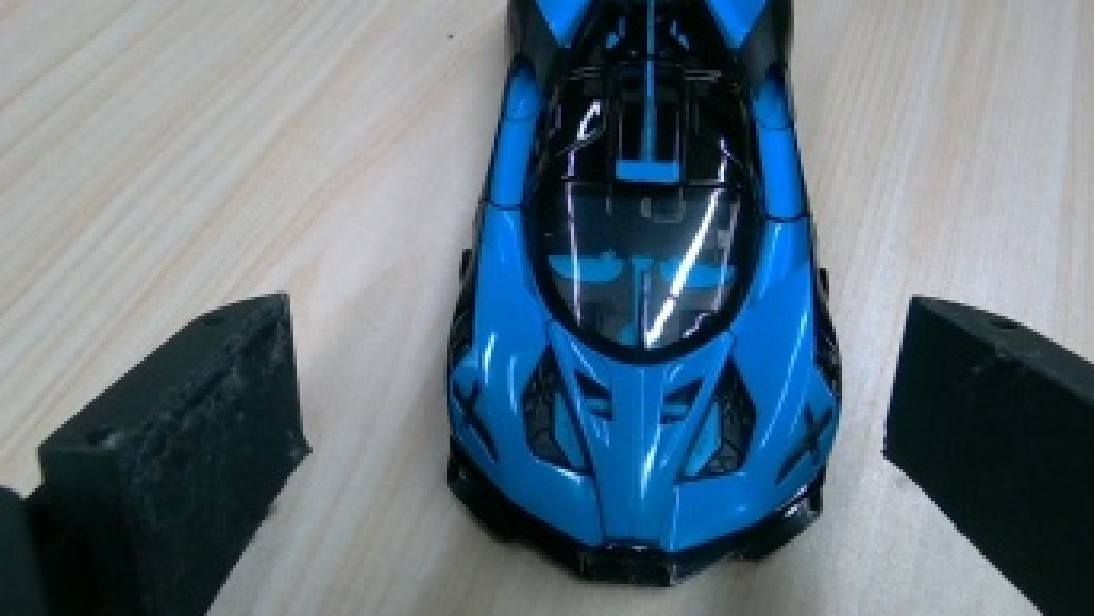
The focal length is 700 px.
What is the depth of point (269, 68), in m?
0.196
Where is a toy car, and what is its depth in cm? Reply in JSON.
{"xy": [642, 346], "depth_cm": 12.0}
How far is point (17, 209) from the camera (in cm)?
17.5
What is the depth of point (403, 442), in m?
0.137
